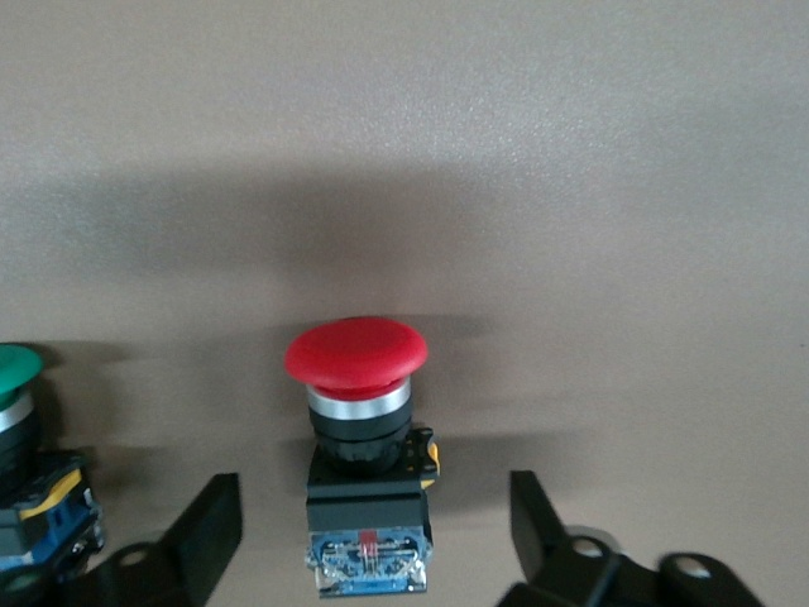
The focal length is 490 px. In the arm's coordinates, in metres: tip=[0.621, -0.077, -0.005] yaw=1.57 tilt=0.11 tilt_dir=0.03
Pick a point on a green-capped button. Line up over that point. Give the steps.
Green-capped button: pixel (20, 363)
Spot straight below the gripper: (375, 483)
Gap right in the image ≈ -0.105 m
Gap up in the image ≈ 0.047 m
Image right, in the arm's axes = (cos(yaw), sin(yaw)) = (cos(1.57), sin(1.57)) = (0.001, 1.000)
Image up, in the arm's axes = (-sin(yaw), cos(yaw)) = (-1.000, 0.001)
Move = gap right × image right + gap up × image up = -0.105 × (0.001, 1.000) + 0.047 × (-1.000, 0.001) = (-0.047, -0.105) m
Target = tip + move = (0.621, -0.077) + (-0.047, -0.105) = (0.574, -0.182) m
Length of the move = √((-0.047)² + (-0.105)²) = 0.115 m
Already lined up (within 0.02 m)? 0.115 ≥ 0.02, so no
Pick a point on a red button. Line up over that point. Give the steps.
Red button: pixel (355, 359)
Spot straight below the gripper: (375, 483)
Gap right in the image ≈ -0.003 m
Gap up in the image ≈ 0.051 m
Image right, in the arm's axes = (cos(yaw), sin(yaw)) = (cos(1.57), sin(1.57)) = (0.001, 1.000)
Image up, in the arm's axes = (-sin(yaw), cos(yaw)) = (-1.000, 0.001)
Move = gap right × image right + gap up × image up = -0.003 × (0.001, 1.000) + 0.051 × (-1.000, 0.001) = (-0.051, -0.003) m
Target = tip + move = (0.621, -0.077) + (-0.051, -0.003) = (0.570, -0.080) m
Length of the move = √((-0.051)² + (-0.003)²) = 0.051 m
Already lined up (within 0.02 m)? 0.051 ≥ 0.02, so no
